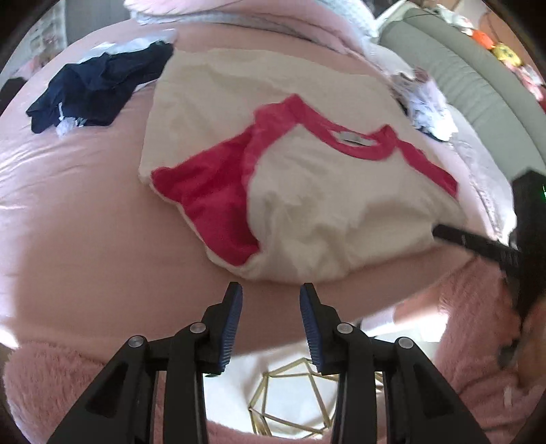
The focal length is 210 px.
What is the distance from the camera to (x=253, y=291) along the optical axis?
148 millimetres

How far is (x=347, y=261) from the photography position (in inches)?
6.66

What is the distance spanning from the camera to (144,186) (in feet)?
0.513

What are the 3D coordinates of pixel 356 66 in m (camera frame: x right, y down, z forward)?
(0.286, -0.556, 0.491)

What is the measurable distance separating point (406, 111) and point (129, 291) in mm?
609

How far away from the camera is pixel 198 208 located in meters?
0.147

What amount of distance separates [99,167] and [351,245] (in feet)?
0.839

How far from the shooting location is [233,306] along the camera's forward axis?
0.094 metres

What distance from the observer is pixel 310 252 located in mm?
161

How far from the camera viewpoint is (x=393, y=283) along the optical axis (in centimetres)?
18.1

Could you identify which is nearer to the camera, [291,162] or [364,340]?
[364,340]

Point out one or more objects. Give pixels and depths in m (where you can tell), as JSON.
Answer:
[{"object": "pink bed", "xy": [68, 212]}, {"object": "T-shirt", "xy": [307, 191], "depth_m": 0.177}, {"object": "red collar", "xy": [355, 145], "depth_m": 0.244}]

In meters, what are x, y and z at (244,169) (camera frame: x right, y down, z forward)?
(-0.021, -0.051, 0.162)

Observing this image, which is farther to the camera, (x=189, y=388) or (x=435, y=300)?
(x=435, y=300)

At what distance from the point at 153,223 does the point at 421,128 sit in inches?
23.66

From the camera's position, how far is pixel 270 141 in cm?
19.0

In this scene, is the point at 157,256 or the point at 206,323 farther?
the point at 157,256

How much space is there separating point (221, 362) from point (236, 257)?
86 millimetres
